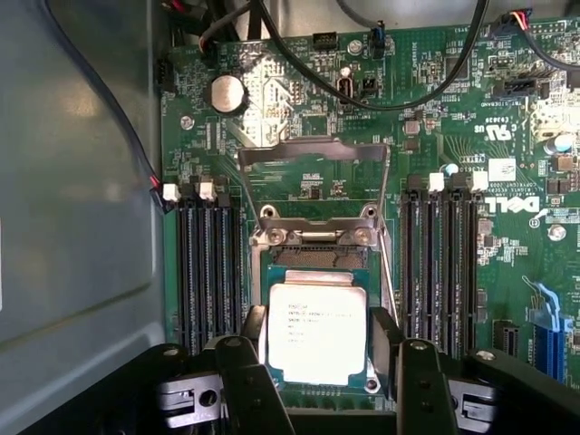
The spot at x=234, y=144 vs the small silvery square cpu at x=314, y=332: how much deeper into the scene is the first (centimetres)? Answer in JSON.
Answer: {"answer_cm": 5.6}
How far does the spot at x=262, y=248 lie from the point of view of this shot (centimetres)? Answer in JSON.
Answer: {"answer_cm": 19.7}
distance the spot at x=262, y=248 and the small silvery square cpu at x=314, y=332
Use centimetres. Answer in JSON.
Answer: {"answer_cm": 6.5}
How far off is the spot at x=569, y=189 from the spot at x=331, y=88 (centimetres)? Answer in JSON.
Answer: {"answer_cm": 13.1}
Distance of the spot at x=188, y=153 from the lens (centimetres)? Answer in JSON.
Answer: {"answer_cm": 20.5}
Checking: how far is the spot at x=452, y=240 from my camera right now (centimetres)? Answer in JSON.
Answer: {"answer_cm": 18.4}
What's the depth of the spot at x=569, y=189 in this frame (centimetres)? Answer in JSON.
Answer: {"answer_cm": 17.8}
